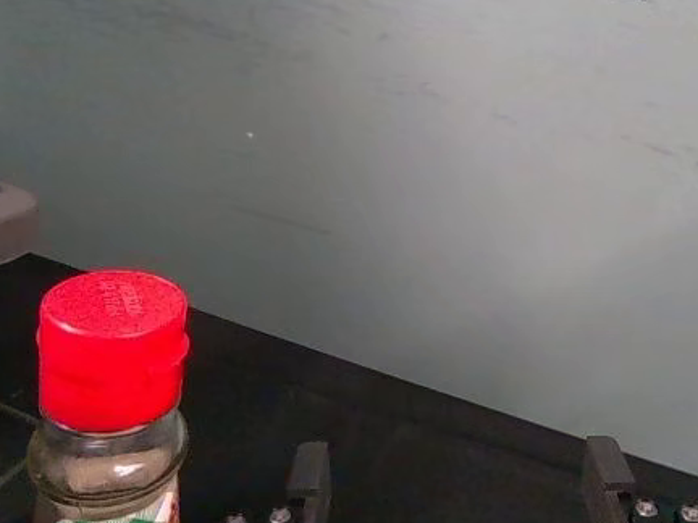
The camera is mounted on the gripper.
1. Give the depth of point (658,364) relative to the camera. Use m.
approx. 0.654 m
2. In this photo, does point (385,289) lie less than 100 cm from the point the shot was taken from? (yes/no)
yes
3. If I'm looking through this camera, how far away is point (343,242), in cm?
approx. 72.9 cm
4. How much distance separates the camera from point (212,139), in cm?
approx. 73.8 cm
